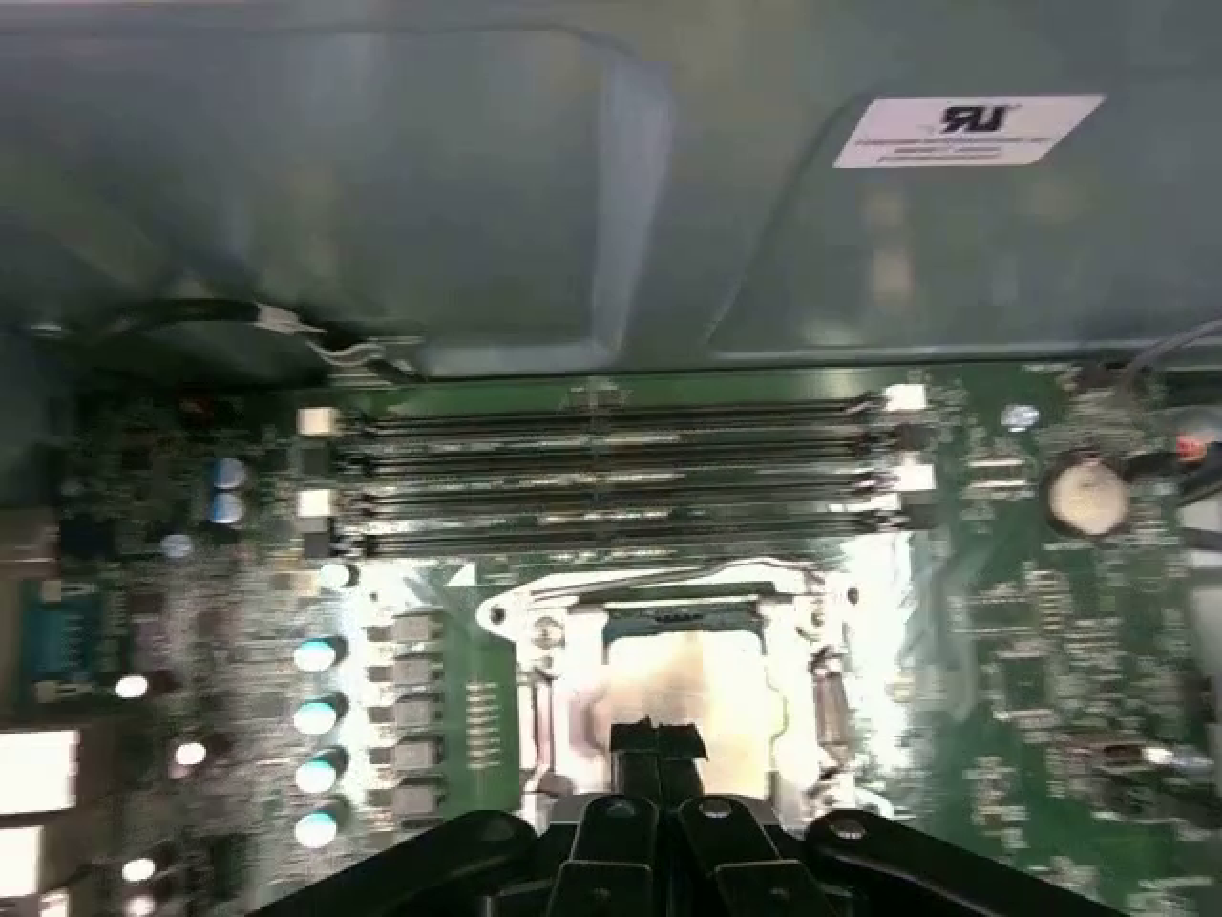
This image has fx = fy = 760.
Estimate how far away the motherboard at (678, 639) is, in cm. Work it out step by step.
Real size ~ 31.0 cm
Edges: (20, 641), (1196, 638)
Size in pixels = sqrt((1196 - 20)**2 + (641 - 638)**2) = 1176 px
Distance = focal length * real size / size in pixels = 760 * 31.0 / 1176 = 20.0 cm
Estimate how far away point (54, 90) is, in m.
0.090
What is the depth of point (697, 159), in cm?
10.7
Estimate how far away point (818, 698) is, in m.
0.195
